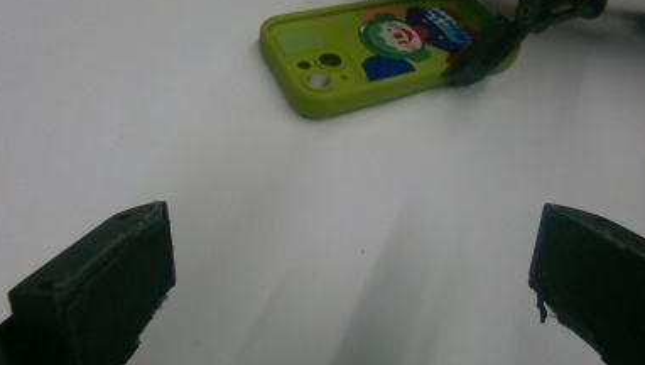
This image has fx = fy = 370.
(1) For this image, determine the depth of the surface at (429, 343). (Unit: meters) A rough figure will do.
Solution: The surface at (429, 343) sits about 0.13 m away.
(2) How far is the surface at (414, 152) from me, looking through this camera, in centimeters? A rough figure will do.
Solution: It's roughly 18 cm from the lens.
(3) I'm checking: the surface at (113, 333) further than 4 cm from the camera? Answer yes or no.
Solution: yes
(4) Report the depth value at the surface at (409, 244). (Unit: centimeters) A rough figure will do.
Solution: 16 cm.
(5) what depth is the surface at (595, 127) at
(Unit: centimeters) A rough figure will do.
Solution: About 21 cm.
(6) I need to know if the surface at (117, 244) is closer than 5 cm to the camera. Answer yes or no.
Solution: no
